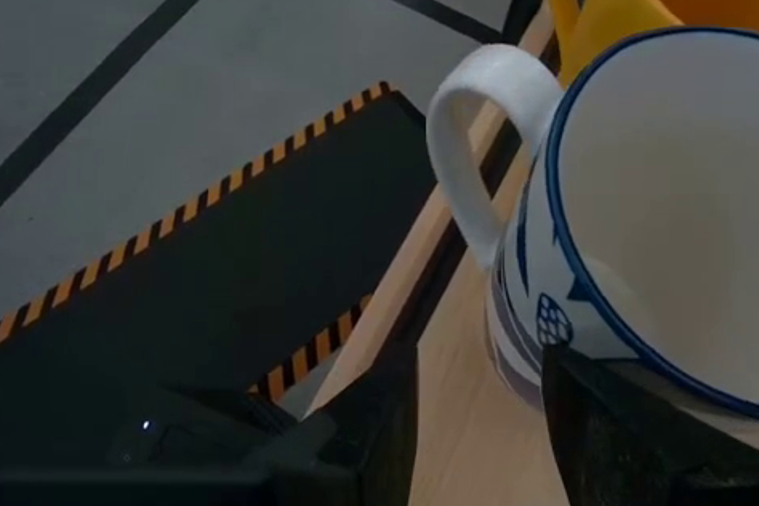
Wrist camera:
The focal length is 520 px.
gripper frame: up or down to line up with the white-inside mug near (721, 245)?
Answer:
up
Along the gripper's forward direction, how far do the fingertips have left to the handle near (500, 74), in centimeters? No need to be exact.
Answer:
3
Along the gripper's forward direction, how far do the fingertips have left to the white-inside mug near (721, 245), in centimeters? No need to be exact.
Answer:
3
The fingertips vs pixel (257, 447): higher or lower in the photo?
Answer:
higher
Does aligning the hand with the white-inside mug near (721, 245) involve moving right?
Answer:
yep
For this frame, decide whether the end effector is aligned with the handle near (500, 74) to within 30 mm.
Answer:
nope
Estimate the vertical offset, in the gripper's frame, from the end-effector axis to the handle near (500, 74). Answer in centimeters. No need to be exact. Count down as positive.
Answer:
-6
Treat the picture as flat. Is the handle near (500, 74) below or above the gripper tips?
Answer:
above
